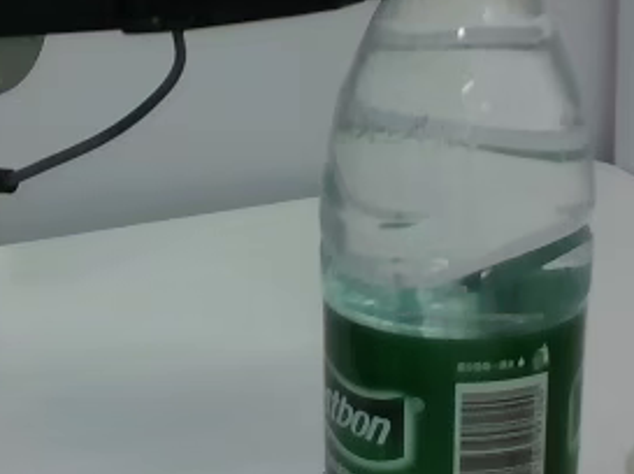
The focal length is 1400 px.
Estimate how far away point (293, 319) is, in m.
0.631
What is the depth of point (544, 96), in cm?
31.0
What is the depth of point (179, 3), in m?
0.296
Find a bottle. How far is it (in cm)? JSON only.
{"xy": [460, 156], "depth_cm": 31.0}
